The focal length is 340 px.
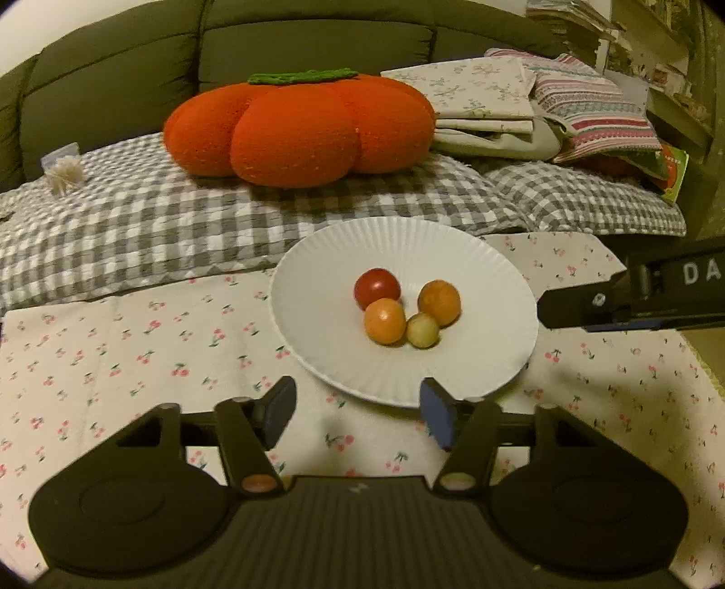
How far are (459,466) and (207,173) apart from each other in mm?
358

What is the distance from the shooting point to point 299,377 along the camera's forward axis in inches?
9.34

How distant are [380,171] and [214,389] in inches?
10.87

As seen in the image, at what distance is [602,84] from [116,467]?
34.91 inches

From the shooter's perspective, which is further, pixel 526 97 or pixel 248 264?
pixel 526 97

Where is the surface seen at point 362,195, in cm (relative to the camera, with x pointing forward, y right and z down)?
(36.2, 0.5, -12.2)

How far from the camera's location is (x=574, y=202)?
0.42 meters

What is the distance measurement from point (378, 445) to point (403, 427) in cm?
2.1

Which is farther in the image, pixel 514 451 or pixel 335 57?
pixel 335 57

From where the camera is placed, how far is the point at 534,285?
0.33 m

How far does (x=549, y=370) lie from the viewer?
0.806 feet

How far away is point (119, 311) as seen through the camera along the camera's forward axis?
277mm

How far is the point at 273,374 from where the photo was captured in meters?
0.24

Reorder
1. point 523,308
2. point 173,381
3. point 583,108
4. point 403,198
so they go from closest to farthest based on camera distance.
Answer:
point 173,381 < point 523,308 < point 403,198 < point 583,108

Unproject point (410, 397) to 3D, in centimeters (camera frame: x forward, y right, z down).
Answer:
(19.0, 3.0, 5.4)

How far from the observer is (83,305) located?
0.905 ft

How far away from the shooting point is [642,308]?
8.8 centimetres

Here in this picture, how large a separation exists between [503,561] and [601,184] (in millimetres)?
661

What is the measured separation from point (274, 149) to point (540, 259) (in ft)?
1.03

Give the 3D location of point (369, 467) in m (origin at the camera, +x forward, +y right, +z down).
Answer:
(0.191, 0.007, 0.100)

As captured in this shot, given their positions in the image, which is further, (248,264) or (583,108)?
(583,108)

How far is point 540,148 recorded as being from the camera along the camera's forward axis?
1.571 feet

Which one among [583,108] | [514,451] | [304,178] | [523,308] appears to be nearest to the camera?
[514,451]
